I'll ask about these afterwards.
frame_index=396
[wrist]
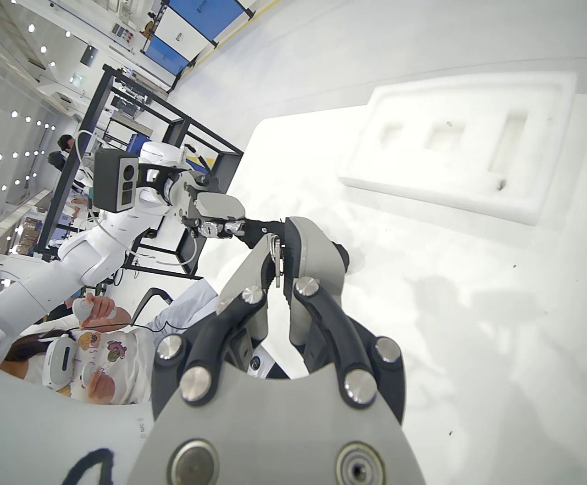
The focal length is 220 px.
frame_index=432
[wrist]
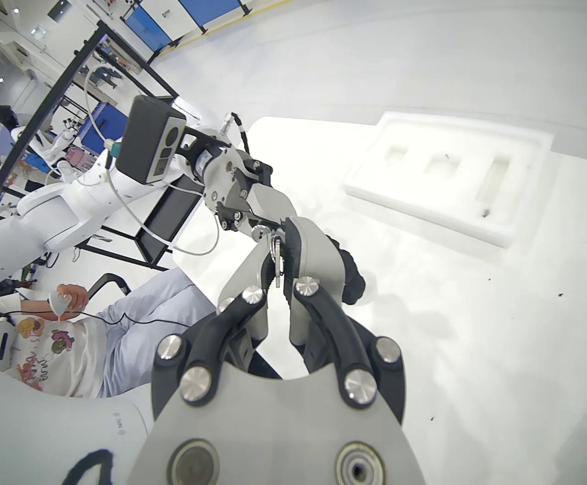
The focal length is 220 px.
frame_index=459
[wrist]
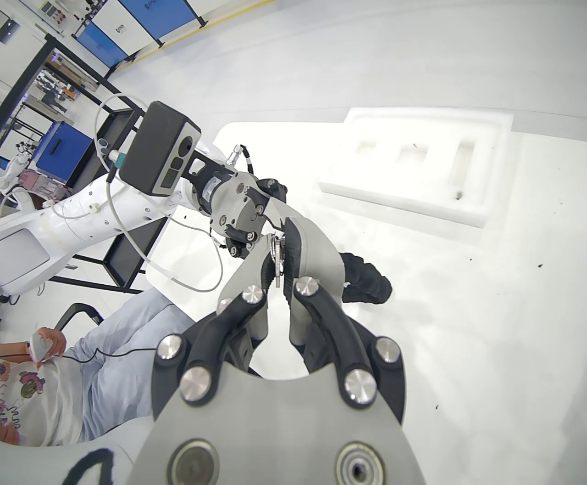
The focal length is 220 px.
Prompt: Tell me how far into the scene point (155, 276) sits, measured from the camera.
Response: roughly 65.9 centimetres

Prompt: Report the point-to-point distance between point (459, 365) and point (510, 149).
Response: roughly 38.1 centimetres

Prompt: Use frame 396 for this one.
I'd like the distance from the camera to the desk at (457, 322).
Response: roughly 28.3 centimetres

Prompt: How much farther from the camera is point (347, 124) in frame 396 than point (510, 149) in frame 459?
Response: 14.8 centimetres

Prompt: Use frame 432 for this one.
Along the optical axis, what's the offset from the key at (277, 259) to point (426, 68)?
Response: roughly 109.8 centimetres

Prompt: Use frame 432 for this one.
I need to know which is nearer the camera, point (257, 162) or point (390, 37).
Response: point (257, 162)

